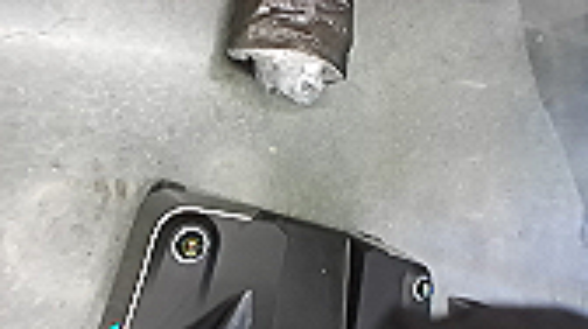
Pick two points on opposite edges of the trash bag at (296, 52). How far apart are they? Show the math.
Actual size ~ 28.6 cm
Opposite edges: (225, 52), (348, 52)
Size in the image = 348 - 225 = 123 px
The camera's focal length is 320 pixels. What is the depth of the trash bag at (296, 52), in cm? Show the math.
Depth = focal length * actual size / size in the image = 320 * 28.6 / 123 = 74.4 cm
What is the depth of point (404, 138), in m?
1.141
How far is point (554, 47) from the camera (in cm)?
164.4
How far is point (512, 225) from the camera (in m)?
1.498
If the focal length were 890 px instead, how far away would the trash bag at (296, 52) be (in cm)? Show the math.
Depth = focal length * actual size / size in the image = 890 * 28.6 / 123 = 206.9 cm
